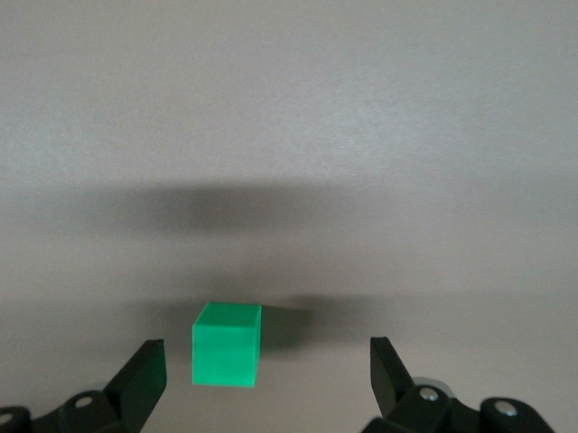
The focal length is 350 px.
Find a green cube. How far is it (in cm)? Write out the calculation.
Location: (228, 328)
Edges: (224, 385), (228, 303)
Size in pixels = √((228 − 224)² + (385 − 303)²) = 82 px
Real size ≈ 4.6 cm
Distance = focal length × real size / size in pixels = 350 × 4.6 / 82 = 19.6 cm
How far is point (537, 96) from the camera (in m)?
0.200
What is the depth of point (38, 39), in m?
0.198
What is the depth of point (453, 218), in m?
0.211
